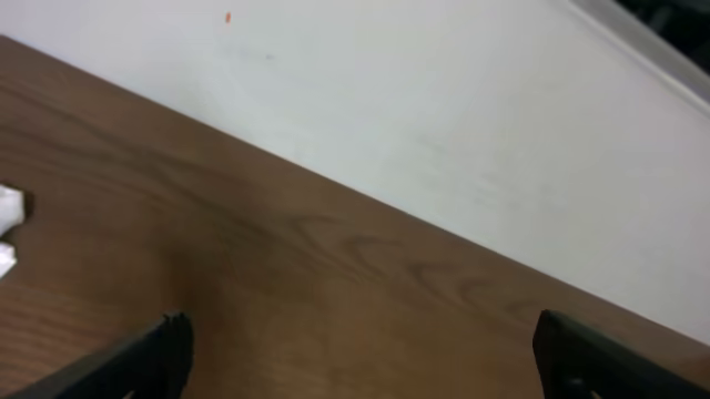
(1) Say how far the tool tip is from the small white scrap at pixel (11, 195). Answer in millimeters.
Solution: 393 mm
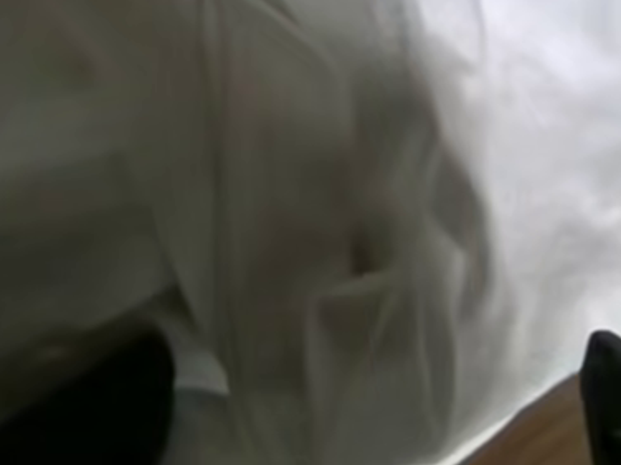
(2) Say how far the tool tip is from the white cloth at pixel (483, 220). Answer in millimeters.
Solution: 42 mm
